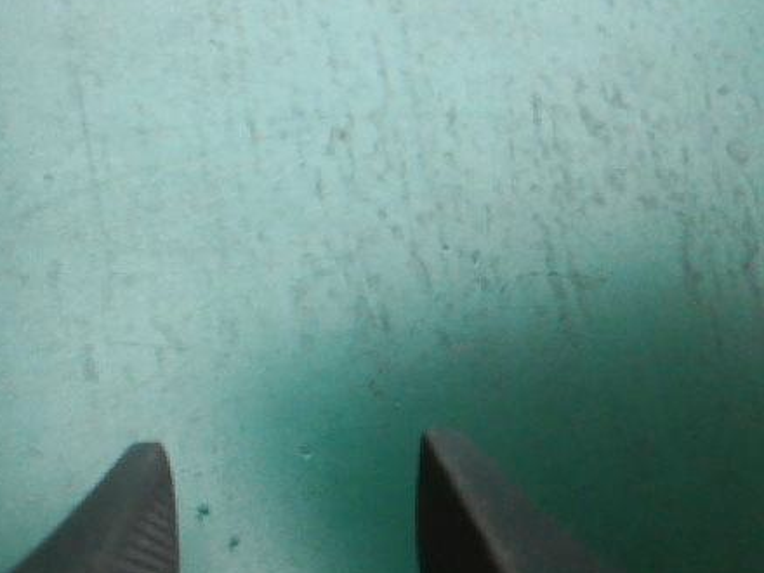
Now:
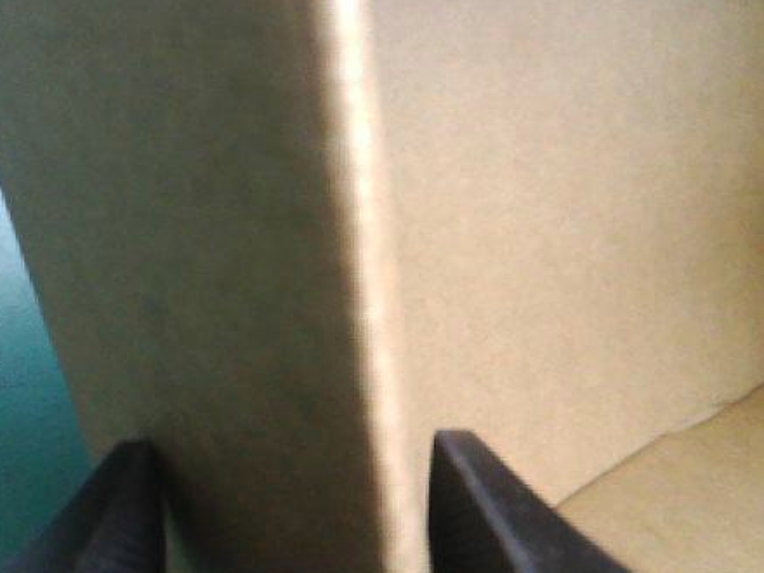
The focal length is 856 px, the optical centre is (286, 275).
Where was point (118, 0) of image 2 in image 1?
out of view
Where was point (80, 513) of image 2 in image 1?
on the gripper
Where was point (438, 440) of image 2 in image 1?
on the gripper
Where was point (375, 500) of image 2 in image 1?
moved
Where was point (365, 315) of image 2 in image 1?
out of view
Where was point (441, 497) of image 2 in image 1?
on the gripper
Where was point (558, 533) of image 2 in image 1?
on the gripper
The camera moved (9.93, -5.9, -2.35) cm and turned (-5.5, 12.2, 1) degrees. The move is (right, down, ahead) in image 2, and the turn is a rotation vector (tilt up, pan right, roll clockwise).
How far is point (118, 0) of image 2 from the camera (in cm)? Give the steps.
Same point in image 1: out of view, so can't triangulate
Depth by eye ≈ 8.7 cm
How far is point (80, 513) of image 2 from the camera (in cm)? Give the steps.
Same point in image 1: it moves with the camera, so can't triangulate
Depth by eye ≈ 9.5 cm
